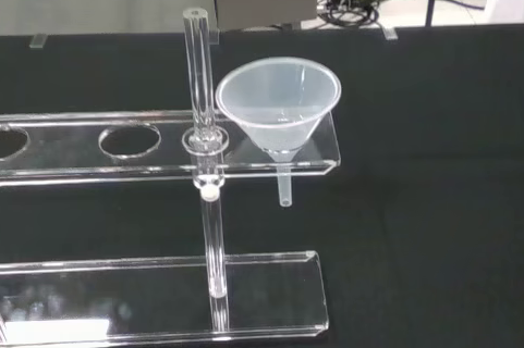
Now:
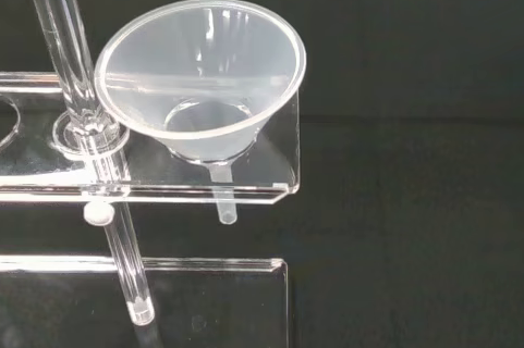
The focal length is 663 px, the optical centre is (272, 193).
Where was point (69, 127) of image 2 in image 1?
[192, 137]
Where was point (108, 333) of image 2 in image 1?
[194, 305]
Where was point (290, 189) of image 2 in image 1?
[335, 163]
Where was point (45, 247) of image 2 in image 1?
[138, 252]
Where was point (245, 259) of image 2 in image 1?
[287, 253]
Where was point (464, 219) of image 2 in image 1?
[444, 220]
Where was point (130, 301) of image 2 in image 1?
[211, 277]
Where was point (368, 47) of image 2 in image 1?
[360, 107]
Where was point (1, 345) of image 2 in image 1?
[118, 316]
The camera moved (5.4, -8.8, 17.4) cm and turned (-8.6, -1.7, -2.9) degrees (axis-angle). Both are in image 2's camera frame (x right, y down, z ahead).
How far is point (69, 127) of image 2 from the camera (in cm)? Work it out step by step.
Match in image 1: (192, 137)
Lens distortion: small
Corrected for the turn = (192, 137) rotated by (8.6, 1.7, 2.9) degrees = (216, 31)
Shift in x = 216 - 69 = 147 px
Pixels from centre = 216 - 272 = -56 px
Depth = (focal length * move right - pixels from centre * move ahead) / shift = (663 * 5.4 - (-56) * 17.4) / 147 = (3580.2 - (-974.4)) / 147 = 4554.6 / 147 = 31.0 cm
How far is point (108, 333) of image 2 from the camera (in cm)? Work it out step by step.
Match in image 1: (194, 305)
Lens distortion: small
Corrected for the turn = (194, 305) rotated by (8.6, 1.7, 2.9) degrees = (212, 201)
Shift in y = 201 - 333 = -132 px
Pixels from centre = 201 - 193 = 8 px
Depth = (focal length * move down - pixels from centre * move ahead) / shift = (663 * (-8.8) - 8 * 17.4) / (-132) = (-5834.4 - 139.2) / (-132) = -5973.6 / (-132) = 45.3 cm
